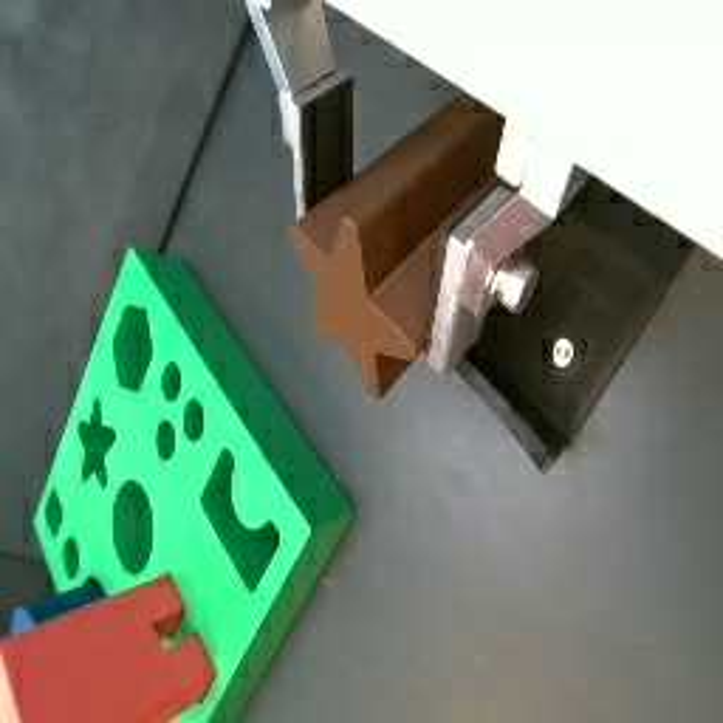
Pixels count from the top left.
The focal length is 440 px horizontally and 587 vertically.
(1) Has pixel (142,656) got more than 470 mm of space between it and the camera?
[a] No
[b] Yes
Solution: [a]
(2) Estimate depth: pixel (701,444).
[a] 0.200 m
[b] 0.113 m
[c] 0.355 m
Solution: [a]
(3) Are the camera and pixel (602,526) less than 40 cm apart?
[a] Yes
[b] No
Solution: [a]
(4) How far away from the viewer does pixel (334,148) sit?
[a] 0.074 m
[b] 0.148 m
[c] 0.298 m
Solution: [b]
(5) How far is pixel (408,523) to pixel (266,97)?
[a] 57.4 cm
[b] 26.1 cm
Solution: [b]
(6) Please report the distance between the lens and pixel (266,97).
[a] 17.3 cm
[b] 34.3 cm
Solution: [b]
